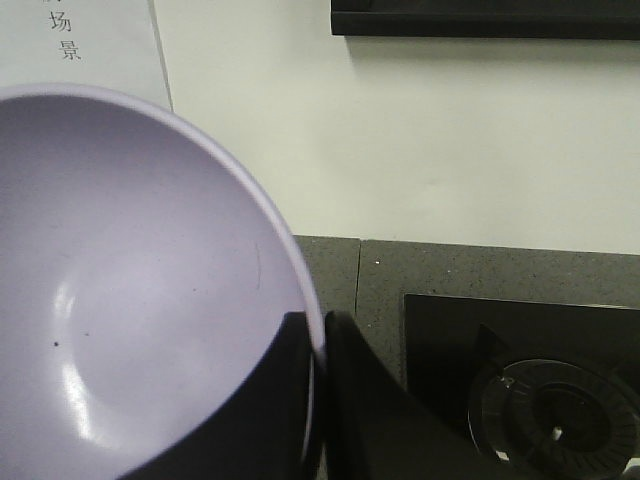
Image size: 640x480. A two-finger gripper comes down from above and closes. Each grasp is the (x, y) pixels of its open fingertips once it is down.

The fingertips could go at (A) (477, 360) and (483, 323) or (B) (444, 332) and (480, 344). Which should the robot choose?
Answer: A

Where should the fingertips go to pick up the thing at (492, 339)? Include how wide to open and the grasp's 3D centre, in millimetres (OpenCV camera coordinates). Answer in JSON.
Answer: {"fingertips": [[470, 337], [508, 349]], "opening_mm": 40, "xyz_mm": [182, 132, 551]}

